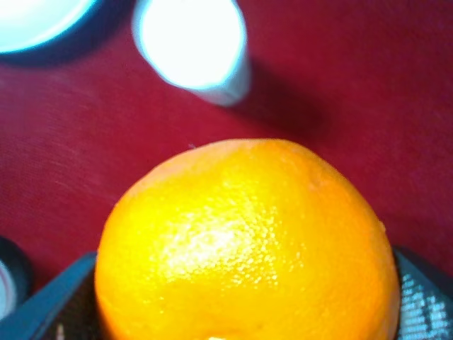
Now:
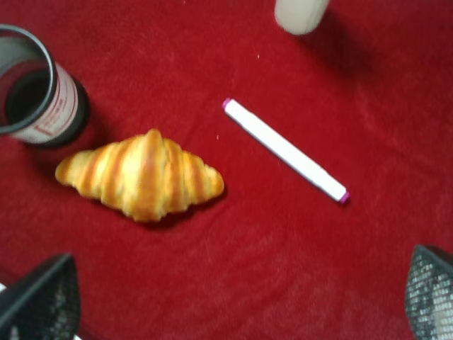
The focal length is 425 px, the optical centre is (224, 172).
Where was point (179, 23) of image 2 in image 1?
[93, 140]
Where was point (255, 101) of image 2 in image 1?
hidden
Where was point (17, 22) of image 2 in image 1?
out of view
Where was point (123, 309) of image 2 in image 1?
out of view
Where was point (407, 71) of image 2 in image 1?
[381, 113]
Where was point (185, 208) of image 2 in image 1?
out of view
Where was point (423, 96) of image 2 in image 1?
[408, 139]
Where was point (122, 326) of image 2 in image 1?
out of view
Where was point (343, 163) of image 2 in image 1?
hidden
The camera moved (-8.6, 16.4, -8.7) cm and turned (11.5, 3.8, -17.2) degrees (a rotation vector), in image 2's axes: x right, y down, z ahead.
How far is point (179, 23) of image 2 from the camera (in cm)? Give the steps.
Match in image 1: (93, 140)
Lens distortion: small
With the camera's turn undone = (93, 140) rotated by (-11.5, -3.8, 17.2) degrees = (65, 182)
Parallax in y = 182 - 23 = 159 px
Pixels from centre = 182 - 172 = 10 px
Depth = (focal length × move down - pixels from centre × move ahead) / parallax = (425 × 16.4 - 10 × (-8.7)) / 159 = (6970 - (-87)) / 159 = 7057 / 159 = 44.4 cm
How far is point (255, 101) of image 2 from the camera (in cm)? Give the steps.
Match in image 1: hidden, so can't triangulate
Estimated depth ≈ 43.6 cm
